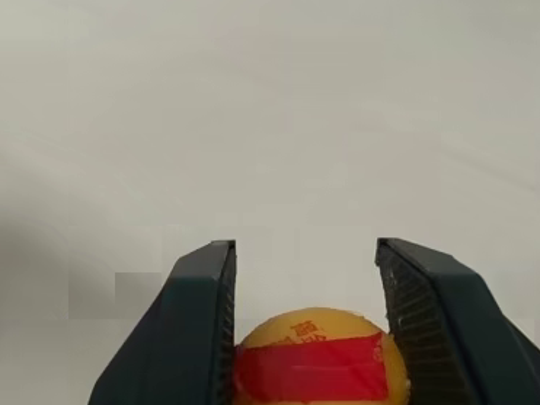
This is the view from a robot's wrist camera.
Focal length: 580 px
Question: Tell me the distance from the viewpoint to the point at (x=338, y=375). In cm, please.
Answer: 7.5 cm

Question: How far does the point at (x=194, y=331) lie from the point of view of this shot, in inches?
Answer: 2.7 in

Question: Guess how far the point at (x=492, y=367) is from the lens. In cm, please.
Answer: 6.4 cm

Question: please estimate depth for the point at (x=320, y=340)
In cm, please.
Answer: 7.9 cm

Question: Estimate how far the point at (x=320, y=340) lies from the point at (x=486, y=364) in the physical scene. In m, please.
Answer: 0.023 m

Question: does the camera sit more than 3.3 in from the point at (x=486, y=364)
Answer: No

